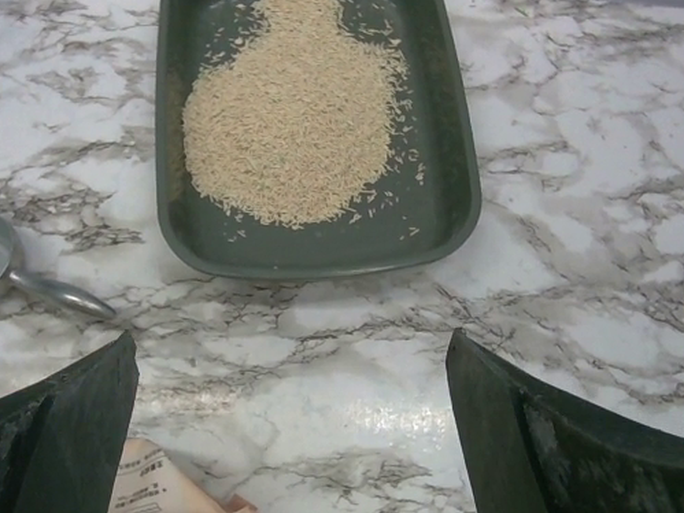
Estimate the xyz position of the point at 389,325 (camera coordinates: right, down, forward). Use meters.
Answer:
(0.040, 0.059, 0.456)

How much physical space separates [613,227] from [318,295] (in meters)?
0.28

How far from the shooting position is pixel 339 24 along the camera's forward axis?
56.5 centimetres

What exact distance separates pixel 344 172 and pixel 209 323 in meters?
0.18

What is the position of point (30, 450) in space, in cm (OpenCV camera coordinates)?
(-5.4, 3.4, 8.9)

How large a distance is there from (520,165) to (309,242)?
0.21 metres

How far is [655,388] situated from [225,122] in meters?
0.44

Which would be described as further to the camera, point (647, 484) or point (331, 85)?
point (331, 85)

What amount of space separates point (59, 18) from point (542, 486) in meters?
0.64

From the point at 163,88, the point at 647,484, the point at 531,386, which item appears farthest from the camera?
the point at 163,88

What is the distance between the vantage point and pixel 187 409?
0.42 metres

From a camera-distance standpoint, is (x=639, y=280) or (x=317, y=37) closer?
(x=639, y=280)

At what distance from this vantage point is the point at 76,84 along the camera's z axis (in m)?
0.52

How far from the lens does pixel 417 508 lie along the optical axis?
40.4cm

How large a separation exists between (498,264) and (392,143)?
14.9 cm

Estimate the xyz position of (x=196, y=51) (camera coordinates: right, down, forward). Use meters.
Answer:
(-0.146, -0.205, 0.539)

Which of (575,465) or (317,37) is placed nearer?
(575,465)

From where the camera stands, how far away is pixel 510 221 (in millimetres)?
499

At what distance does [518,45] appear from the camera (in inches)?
22.63

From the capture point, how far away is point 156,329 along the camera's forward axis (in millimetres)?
440

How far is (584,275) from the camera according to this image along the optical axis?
0.48 meters

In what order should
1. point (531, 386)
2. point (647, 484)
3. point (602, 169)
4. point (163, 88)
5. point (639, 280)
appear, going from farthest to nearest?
point (602, 169), point (639, 280), point (163, 88), point (531, 386), point (647, 484)

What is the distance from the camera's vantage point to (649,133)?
0.54m
